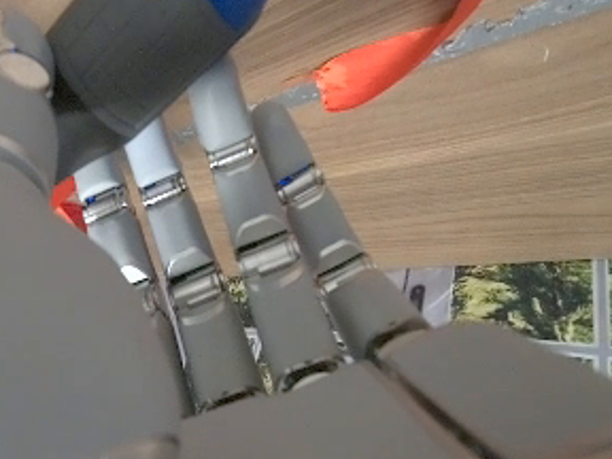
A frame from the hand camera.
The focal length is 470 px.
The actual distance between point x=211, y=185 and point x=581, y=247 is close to 0.34 m.
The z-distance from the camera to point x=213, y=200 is 0.54 m.
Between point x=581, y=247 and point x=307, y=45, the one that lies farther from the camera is point x=581, y=247.
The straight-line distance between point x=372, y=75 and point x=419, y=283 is 0.27 m.
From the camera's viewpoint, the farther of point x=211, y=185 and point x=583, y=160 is point x=211, y=185.
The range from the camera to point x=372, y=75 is 0.37 m.
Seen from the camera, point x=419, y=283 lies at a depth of 0.58 m.
